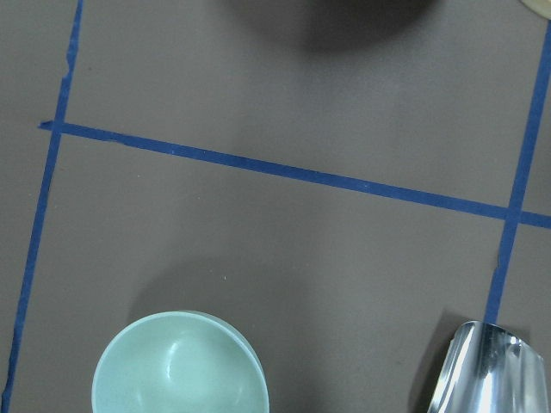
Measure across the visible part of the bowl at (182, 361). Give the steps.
True span ≈ 12.6 cm
Opposite edges: (99, 362), (259, 362)
Apparent span = 259 - 99 = 160 px
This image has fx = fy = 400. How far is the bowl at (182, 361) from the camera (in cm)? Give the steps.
Depth = focal length * true span / apparent span = 400 * 12.6 / 160 = 31.5 cm
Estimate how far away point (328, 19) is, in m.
0.334
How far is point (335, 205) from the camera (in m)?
0.335
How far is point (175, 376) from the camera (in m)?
0.349
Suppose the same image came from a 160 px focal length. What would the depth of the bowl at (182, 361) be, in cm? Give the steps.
Depth = focal length * true span / apparent span = 160 * 12.6 / 160 = 12.6 cm
